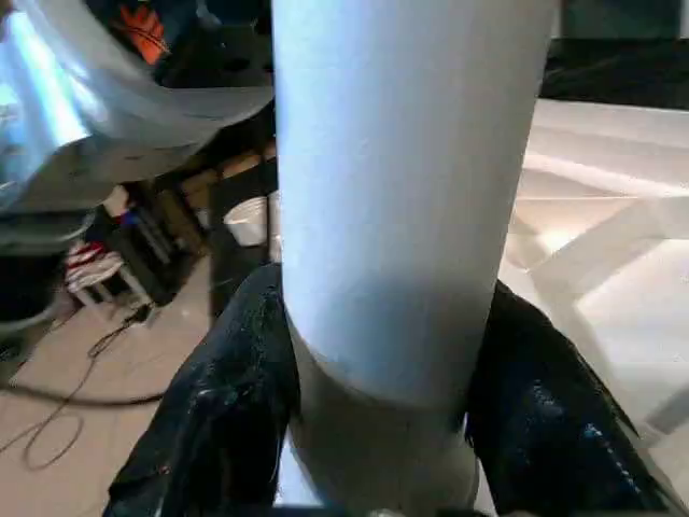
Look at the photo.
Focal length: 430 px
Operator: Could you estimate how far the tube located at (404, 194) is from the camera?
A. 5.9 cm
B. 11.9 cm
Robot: A.
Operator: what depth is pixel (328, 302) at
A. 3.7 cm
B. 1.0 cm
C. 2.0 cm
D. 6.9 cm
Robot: D.
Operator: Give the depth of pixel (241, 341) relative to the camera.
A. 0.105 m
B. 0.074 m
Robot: B.
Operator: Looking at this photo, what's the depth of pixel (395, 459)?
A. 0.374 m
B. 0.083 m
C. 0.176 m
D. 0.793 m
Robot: B.
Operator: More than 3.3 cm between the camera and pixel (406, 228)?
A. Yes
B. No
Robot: A.
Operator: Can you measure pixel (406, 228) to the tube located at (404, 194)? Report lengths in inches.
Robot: 0.2 in
